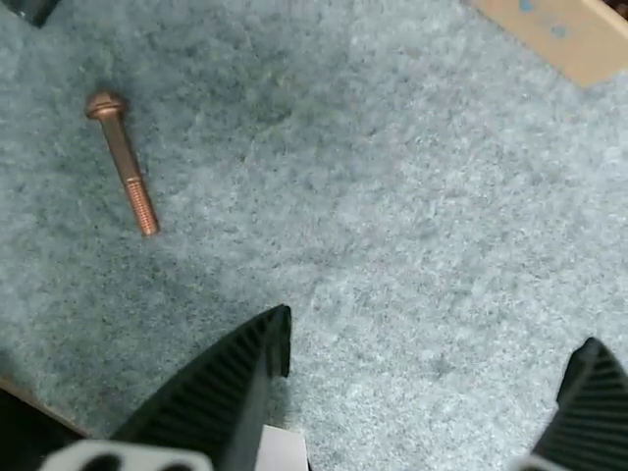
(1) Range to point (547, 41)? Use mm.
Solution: 235 mm
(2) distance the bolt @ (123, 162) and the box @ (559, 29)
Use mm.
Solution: 229 mm
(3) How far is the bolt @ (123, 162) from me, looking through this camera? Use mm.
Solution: 222 mm
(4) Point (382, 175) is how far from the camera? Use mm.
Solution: 239 mm
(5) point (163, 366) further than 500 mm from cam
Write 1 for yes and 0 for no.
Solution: 0
